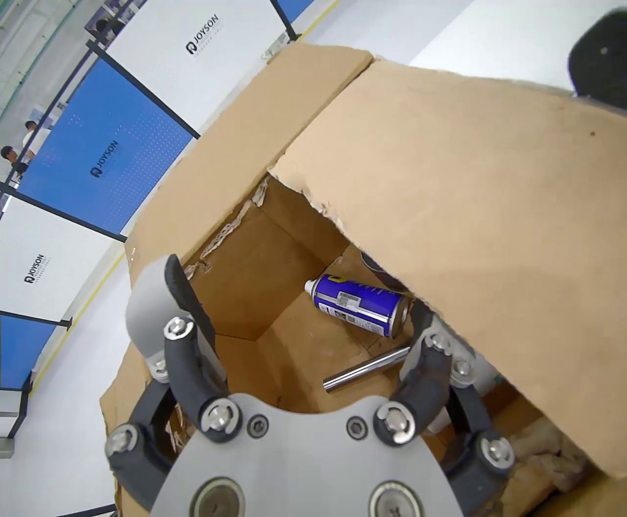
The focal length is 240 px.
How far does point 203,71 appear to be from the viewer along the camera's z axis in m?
2.16

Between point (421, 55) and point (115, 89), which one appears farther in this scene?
point (115, 89)

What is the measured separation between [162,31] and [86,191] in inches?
64.27

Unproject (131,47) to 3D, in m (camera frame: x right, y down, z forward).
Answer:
(-1.450, -1.813, 1.777)

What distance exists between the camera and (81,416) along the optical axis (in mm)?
1845

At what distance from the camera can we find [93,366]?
2037 millimetres

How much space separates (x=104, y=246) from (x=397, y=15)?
361.3 cm

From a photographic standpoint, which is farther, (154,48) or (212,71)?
(212,71)

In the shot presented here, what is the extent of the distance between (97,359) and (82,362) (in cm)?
38.0

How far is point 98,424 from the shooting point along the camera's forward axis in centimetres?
167.8

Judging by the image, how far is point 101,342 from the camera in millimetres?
2121

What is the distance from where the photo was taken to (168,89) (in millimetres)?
2099

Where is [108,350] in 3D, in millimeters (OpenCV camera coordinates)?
(-1738, 760, 1983)

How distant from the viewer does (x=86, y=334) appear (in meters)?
2.38

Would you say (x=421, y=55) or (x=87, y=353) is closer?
(x=421, y=55)

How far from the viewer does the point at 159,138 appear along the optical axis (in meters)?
2.30

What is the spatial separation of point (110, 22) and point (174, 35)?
0.49 m
